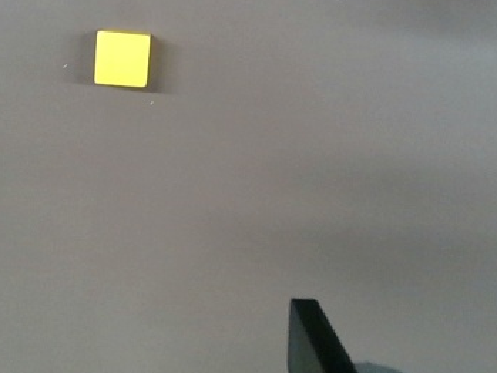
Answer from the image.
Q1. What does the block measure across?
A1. 4.9 centimetres

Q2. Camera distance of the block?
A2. 51.9 centimetres

